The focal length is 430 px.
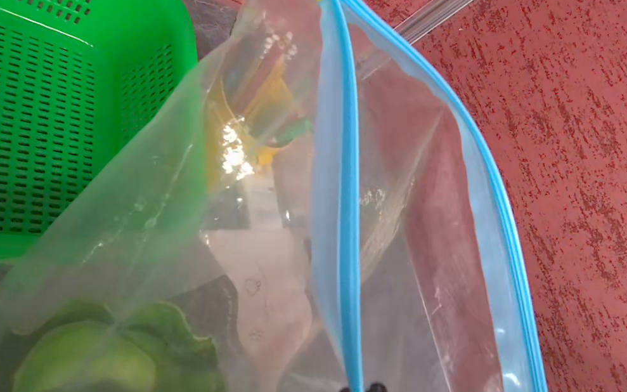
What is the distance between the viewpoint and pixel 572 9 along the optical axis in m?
0.62

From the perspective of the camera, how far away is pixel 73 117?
0.40m

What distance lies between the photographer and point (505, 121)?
0.69m

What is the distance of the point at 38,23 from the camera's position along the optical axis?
40.6cm

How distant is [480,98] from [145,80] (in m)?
0.55

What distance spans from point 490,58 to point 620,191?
293mm

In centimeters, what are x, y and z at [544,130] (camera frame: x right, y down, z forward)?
(37.6, -9.9, 65.0)

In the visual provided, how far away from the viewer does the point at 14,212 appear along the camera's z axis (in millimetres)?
347

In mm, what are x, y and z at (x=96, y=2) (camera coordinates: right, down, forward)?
(-196, -168, 407)

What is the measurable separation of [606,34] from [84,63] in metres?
0.69

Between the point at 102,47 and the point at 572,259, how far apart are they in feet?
2.19

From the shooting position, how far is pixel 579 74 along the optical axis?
0.61m

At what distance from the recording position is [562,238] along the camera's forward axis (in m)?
0.63

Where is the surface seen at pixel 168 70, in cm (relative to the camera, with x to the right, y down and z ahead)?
(-12.7, -10.7, 39.3)

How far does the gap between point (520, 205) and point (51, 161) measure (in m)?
0.63

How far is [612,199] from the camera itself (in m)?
0.58

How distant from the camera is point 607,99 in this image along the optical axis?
590mm
